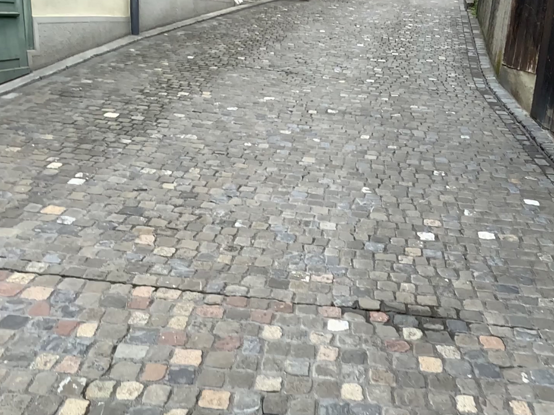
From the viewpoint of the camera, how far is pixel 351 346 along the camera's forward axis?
7.72 feet

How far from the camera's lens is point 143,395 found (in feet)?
6.71

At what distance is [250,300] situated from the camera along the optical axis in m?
2.61

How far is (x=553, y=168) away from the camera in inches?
178

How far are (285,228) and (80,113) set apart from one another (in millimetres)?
2544

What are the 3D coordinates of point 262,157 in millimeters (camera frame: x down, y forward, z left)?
(-354, 4342, 103)

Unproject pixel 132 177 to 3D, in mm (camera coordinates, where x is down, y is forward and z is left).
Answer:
(-184, 3809, 881)

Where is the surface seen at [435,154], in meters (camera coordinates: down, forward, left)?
(-0.40, 4.62, -1.20)

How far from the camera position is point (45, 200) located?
344 cm

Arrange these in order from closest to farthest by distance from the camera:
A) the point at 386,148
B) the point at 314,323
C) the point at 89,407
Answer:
the point at 89,407 → the point at 314,323 → the point at 386,148

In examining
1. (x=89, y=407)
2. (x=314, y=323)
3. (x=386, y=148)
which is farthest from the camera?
(x=386, y=148)

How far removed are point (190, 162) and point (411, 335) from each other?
217 centimetres

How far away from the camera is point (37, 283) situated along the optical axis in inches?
105

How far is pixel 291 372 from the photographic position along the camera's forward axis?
2192 mm

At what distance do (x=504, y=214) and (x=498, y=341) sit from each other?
1420 millimetres

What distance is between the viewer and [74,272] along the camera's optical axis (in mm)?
2757

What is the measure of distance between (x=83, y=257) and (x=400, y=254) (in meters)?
1.55

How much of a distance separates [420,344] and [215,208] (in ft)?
4.96

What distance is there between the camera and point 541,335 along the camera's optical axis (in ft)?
8.21

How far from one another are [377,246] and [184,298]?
1.10 meters

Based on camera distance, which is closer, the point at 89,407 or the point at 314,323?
the point at 89,407
